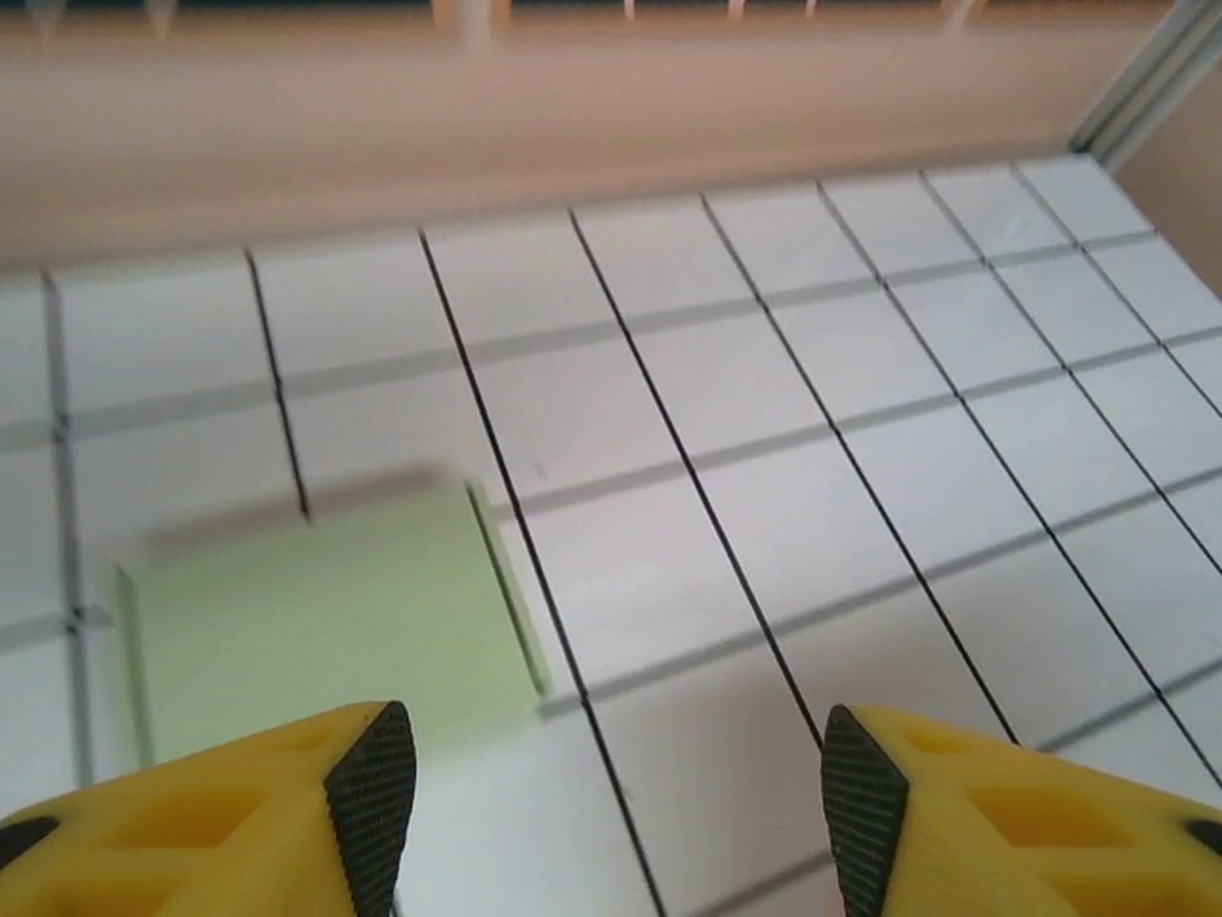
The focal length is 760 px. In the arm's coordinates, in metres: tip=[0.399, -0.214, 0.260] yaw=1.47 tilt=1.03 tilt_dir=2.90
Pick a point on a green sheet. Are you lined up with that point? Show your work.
Green sheet: pixel (325, 610)
Where the gripper would land if lowered straight down: (471, 867)
Gap right in the image: about -0.069 m
Gap up in the image: about 0.088 m
Image right, in the arm's axes = (cos(yaw), sin(yaw)) = (cos(1.47), sin(1.47)) = (0.101, 0.995)
Image up, in the arm's axes = (-sin(yaw), cos(yaw)) = (-0.995, 0.101)
Move = gap right * image right + gap up * image up = -0.069 * (0.101, 0.995) + 0.088 * (-0.995, 0.101) = (-0.095, -0.060) m
Goal = tip + move = (0.399, -0.214) + (-0.095, -0.060) = (0.304, -0.274) m
Distance to move = sqrt((-0.095)^2 + (-0.060)^2) = 0.112 m
Lined up (within 0.02 m)? 0.112 >= 0.02, so no
